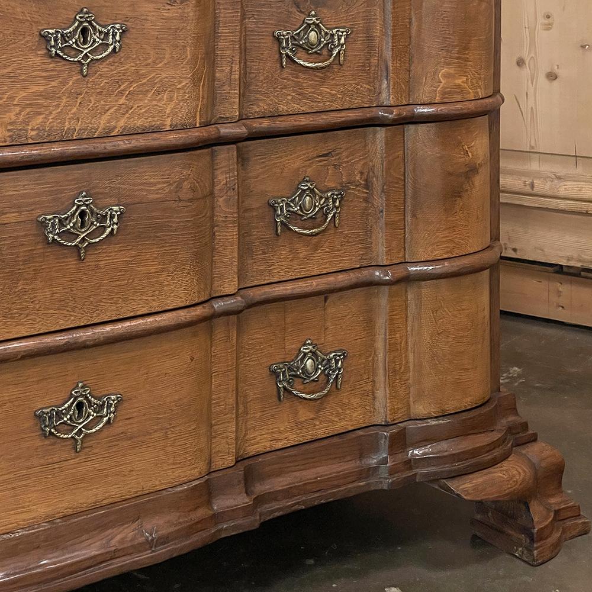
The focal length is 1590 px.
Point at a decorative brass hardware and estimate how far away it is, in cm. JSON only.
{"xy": [81, 224], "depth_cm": 205.0}
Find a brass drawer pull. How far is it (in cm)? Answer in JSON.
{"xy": [79, 415], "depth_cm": 210.2}
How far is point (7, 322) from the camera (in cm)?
202.3
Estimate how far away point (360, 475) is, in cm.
236.1
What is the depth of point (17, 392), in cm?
205.0
